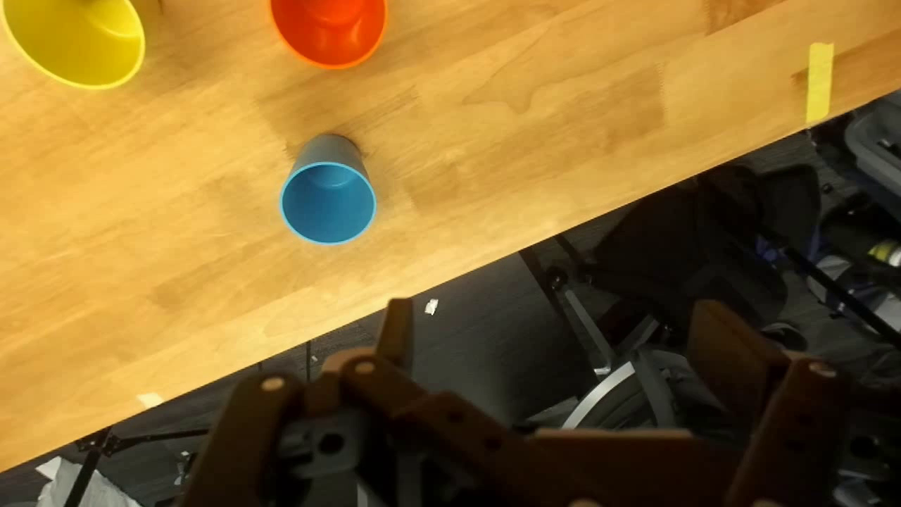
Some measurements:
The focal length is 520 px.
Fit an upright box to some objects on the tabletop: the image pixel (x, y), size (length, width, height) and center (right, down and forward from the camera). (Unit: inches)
1. blue cup: [328, 196]; [3.2, 3.0, 3.3]; [-4.1, -2.5, 17.9] in

